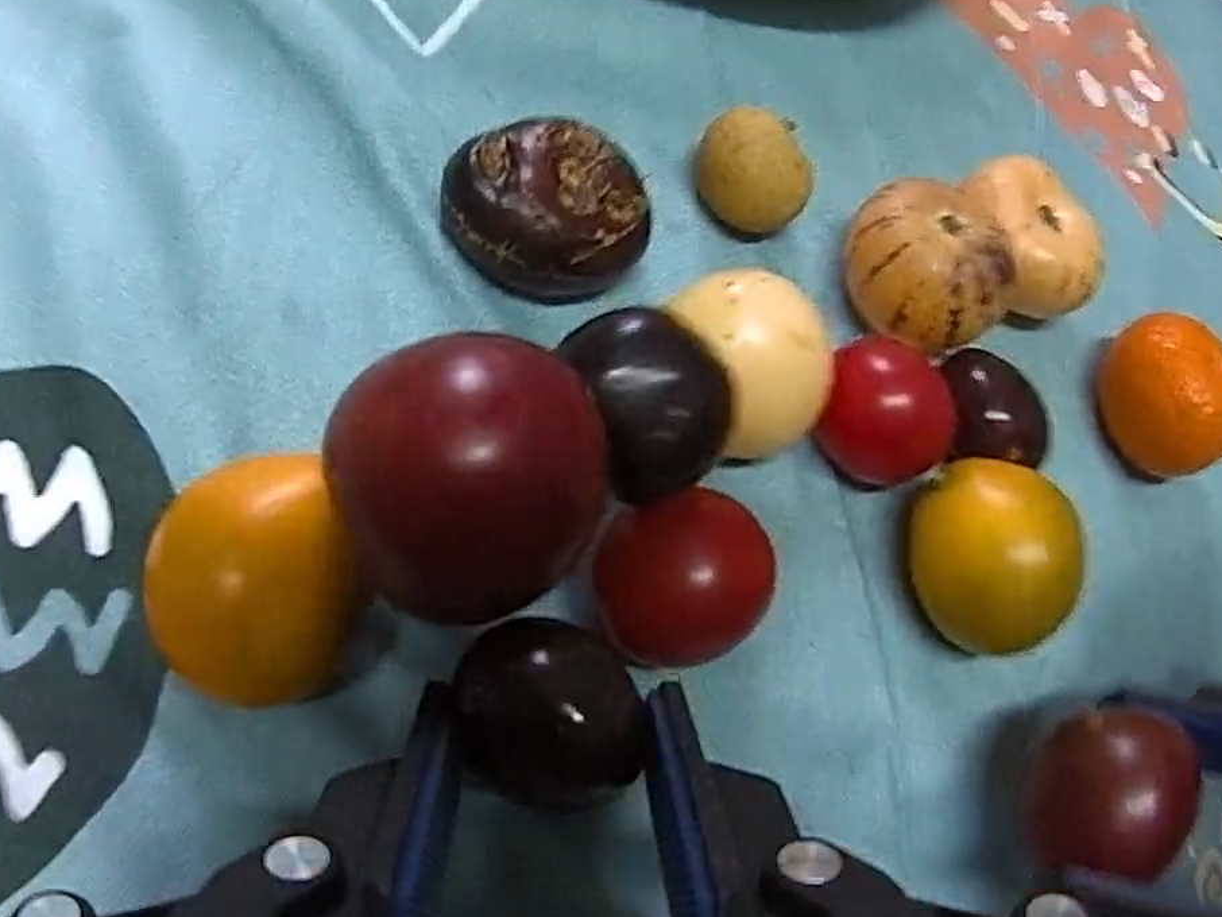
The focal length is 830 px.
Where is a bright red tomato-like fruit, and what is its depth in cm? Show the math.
Position in the image: (681, 577)
Edge pixels: (596, 612), (773, 547)
Apparent size = √((773 − 596)² + (612 − 547)²) = 189 px
Actual size ≈ 3.2 cm
Distance = focal length × actual size / apparent size = 830 × 3.2 / 189 = 14.1 cm
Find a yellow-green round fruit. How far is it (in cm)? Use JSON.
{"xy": [992, 552], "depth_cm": 14.3}
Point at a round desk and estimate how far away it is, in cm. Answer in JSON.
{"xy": [35, 85], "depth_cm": 15.9}
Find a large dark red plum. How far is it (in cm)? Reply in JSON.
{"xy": [467, 476], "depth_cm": 9.7}
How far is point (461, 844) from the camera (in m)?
0.13
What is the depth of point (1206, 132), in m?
0.26
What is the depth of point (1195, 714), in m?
0.13
